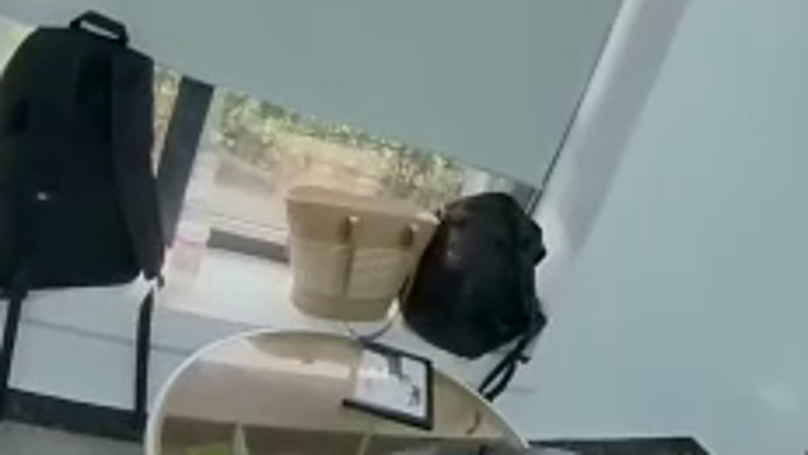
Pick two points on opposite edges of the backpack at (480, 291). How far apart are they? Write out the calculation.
Real size ≈ 39.9 cm
Edge pixels: (451, 351), (523, 207)
Apparent size = √((523 - 451)² + (351 - 207)²) = 161 px
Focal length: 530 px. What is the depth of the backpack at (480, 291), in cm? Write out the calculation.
Distance from the camera = focal length · real size / apparent size = 530 · 39.9 / 161 = 131.3 cm
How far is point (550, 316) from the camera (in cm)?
143.5
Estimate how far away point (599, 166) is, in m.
1.416
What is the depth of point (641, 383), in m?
1.716
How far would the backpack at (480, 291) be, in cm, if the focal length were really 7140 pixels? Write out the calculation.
Distance from the camera = focal length · real size / apparent size = 7140 · 39.9 / 161 = 1769.5 cm
